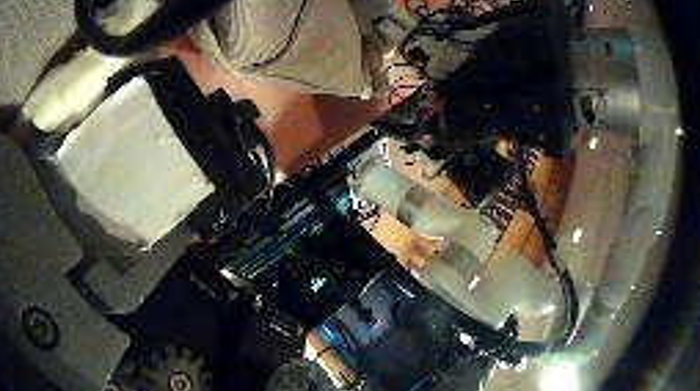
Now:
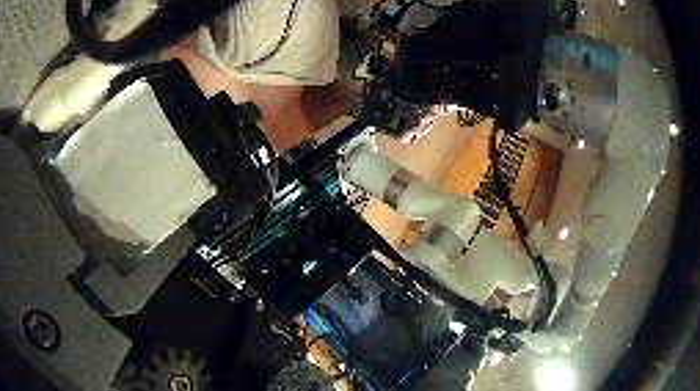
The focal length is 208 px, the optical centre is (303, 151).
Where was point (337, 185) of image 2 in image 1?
[348, 202]
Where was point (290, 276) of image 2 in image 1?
[300, 292]
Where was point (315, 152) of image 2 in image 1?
[327, 167]
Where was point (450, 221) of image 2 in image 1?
[468, 241]
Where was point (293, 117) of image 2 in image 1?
[302, 134]
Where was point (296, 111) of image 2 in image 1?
[305, 128]
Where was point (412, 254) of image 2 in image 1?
[426, 274]
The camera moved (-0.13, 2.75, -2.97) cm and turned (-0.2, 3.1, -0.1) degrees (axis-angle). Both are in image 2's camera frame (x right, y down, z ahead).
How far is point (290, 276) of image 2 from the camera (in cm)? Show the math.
In image 1: (300, 292)
Lens distortion: too large to triangulate
Depth ~ 49.8 cm
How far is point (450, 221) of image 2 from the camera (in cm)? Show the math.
In image 1: (468, 241)
Lens distortion: too large to triangulate
Depth ~ 32.1 cm
